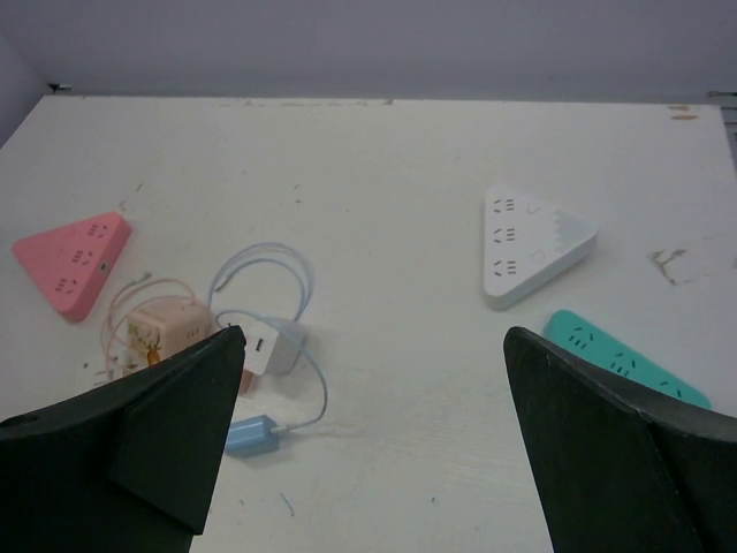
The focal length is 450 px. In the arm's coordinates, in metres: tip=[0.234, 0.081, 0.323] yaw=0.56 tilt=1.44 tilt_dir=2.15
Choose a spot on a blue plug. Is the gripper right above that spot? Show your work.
Blue plug: at (252, 436)
Going straight down, the gripper lands at: (426, 485)
Gap right in the image: about -0.155 m
Gap up in the image: about 0.039 m
Image right, in the arm's axes = (cos(yaw), sin(yaw)) = (cos(0.56), sin(0.56)) = (0.847, 0.531)
Image up, in the arm's axes = (-sin(yaw), cos(yaw)) = (-0.531, 0.847)
Move = gap right * image right + gap up * image up = -0.155 * (0.847, 0.531) + 0.039 * (-0.531, 0.847) = (-0.152, -0.049) m
New position = tip + move = (0.234, 0.081) + (-0.152, -0.049) = (0.082, 0.032) m
Distance to move = sqrt((-0.152)^2 + (-0.049)^2) = 0.160 m
Lined up (within 0.02 m)? 0.160 >= 0.02, so no
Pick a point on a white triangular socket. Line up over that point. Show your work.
White triangular socket: at (537, 244)
Going straight down, the gripper lands at: (426, 485)
Gap right in the image: about 0.130 m
Gap up in the image: about 0.225 m
Image right, in the arm's axes = (cos(yaw), sin(yaw)) = (cos(0.56), sin(0.56)) = (0.847, 0.531)
Image up, in the arm's axes = (-sin(yaw), cos(yaw)) = (-0.531, 0.847)
Move = gap right * image right + gap up * image up = 0.130 * (0.847, 0.531) + 0.225 * (-0.531, 0.847) = (-0.009, 0.260) m
New position = tip + move = (0.234, 0.081) + (-0.009, 0.260) = (0.225, 0.341) m
Distance to move = sqrt((-0.009)^2 + 0.260^2) = 0.260 m
Lined up already (within 0.02 m)? 0.260 >= 0.02, so no
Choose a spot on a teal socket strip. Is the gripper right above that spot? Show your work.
Teal socket strip: at (628, 361)
Going straight down, the gripper lands at: (426, 485)
Gap right in the image: about 0.189 m
Gap up in the image: about 0.095 m
Image right, in the arm's axes = (cos(yaw), sin(yaw)) = (cos(0.56), sin(0.56)) = (0.847, 0.531)
Image up, in the arm's axes = (-sin(yaw), cos(yaw)) = (-0.531, 0.847)
Move = gap right * image right + gap up * image up = 0.189 * (0.847, 0.531) + 0.095 * (-0.531, 0.847) = (0.110, 0.181) m
New position = tip + move = (0.234, 0.081) + (0.110, 0.181) = (0.344, 0.262) m
Distance to move = sqrt(0.110^2 + 0.181^2) = 0.212 m
Lined up (within 0.02 m)? 0.212 >= 0.02, so no
